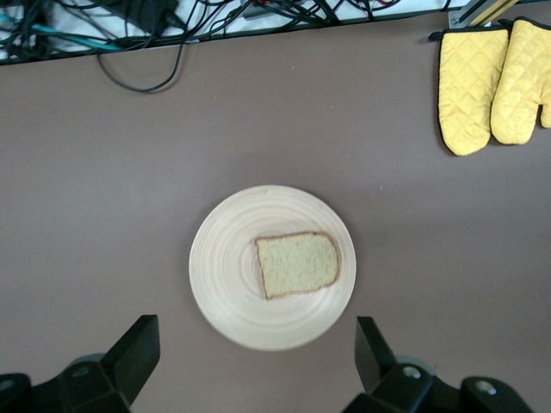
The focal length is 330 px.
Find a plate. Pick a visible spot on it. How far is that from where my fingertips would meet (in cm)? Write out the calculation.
Where the fingertips would meet: pixel (257, 336), depth ≈ 16.4 cm
Plate: pixel (225, 267), depth ≈ 61.9 cm
Forward = object depth - fingertip depth = 61.9 - 16.4 = 45.5 cm
Right of the fingertips ≈ -8.8 cm
Down from the fingertips ≈ 4.3 cm
Distance = √(forward² + right² + down²) = √(45.5² + (-8.8)² + 4.3²) = 46.5 cm
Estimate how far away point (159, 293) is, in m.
0.64
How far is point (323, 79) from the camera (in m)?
0.63
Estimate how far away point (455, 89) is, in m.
0.62
